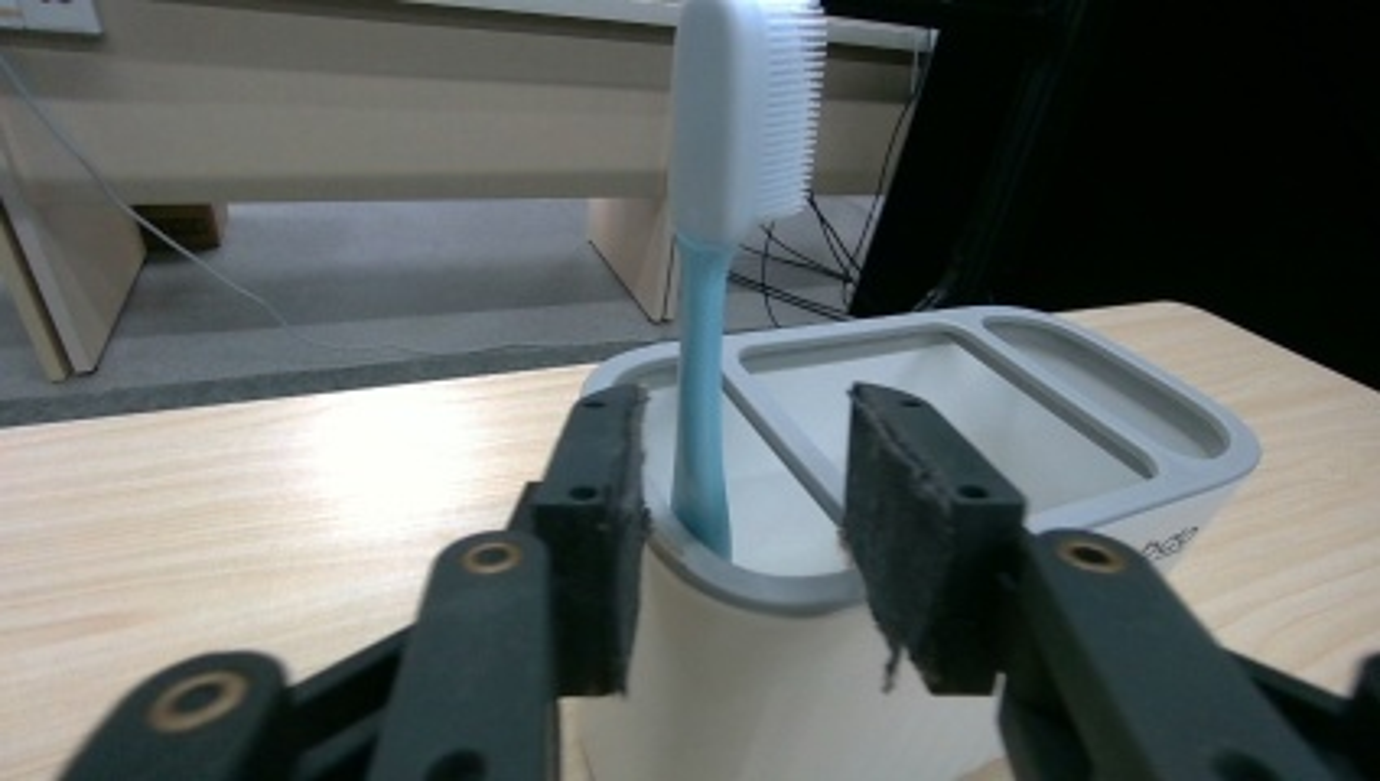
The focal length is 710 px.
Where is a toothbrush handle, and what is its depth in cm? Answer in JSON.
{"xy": [698, 486], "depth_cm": 9.9}
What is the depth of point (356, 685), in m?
0.063
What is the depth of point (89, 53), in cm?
108.6
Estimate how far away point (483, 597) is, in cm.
6.2
